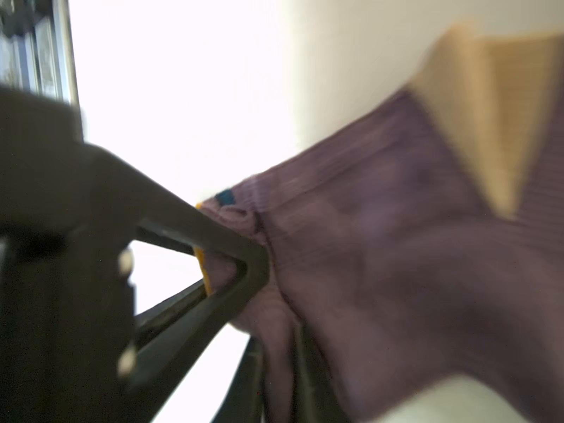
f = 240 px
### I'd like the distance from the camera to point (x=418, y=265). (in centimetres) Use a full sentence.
From the viewpoint of this photo, point (x=418, y=265) is 9.0 centimetres away.

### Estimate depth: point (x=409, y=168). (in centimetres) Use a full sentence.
In this image, the depth of point (x=409, y=168) is roughly 8.9 centimetres.

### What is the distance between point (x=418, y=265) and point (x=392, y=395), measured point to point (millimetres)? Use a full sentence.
Between point (x=418, y=265) and point (x=392, y=395), the distance is 51 millimetres.

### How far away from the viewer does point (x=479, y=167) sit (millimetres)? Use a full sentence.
The z-distance from the camera to point (x=479, y=167) is 80 millimetres.

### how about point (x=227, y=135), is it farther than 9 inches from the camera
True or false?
False.

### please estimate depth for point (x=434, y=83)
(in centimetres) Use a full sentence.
The z-distance from the camera to point (x=434, y=83) is 8.3 centimetres.

